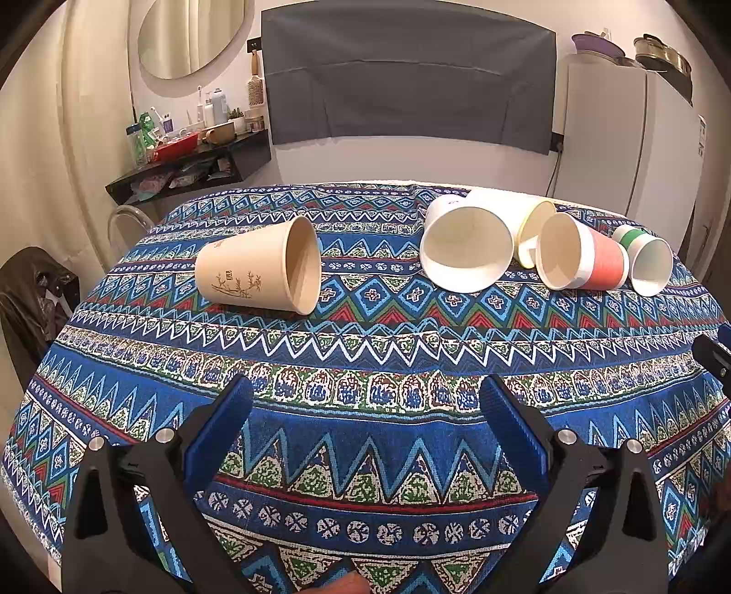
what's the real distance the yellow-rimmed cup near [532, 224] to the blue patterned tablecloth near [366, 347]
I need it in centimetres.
Looks like 19.2 cm.
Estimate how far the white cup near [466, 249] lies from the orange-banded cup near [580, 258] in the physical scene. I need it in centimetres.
Close to 10.2 cm.
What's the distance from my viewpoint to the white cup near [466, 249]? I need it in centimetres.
It's roughly 22.4 cm from the lens.
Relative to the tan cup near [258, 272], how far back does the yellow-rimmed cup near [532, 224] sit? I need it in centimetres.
Something like 5.2 cm.
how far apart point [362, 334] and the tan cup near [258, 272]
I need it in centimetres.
My estimate is 8.1 cm.
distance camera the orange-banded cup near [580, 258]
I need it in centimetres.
I'd say 17.8 cm.
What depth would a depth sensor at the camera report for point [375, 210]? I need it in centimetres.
Estimated at 35.0 cm.
